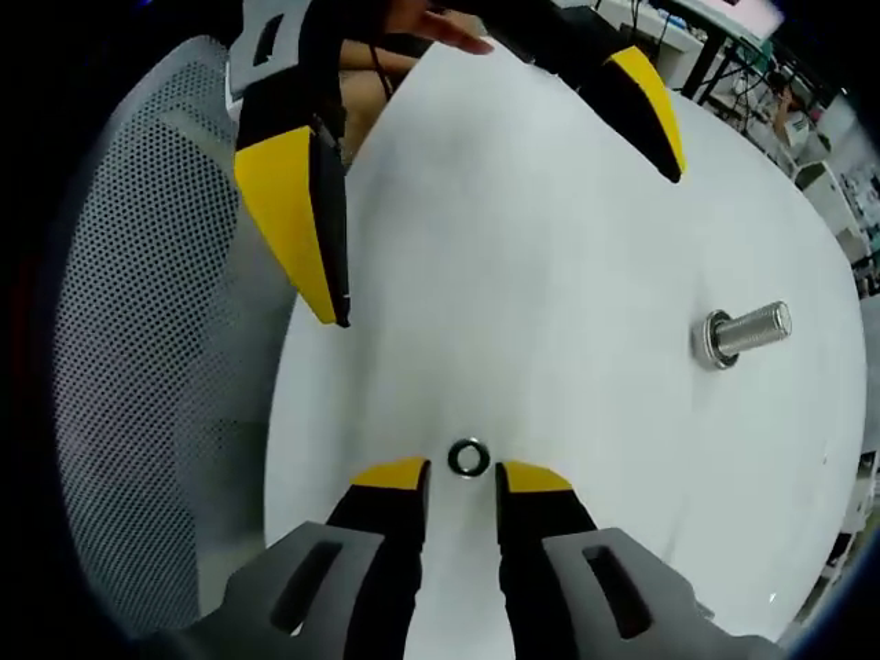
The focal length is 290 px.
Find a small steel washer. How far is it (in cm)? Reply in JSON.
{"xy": [468, 458], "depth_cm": 12.6}
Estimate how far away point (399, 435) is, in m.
0.130
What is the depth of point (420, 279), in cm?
14.6
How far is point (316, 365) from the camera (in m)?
0.138
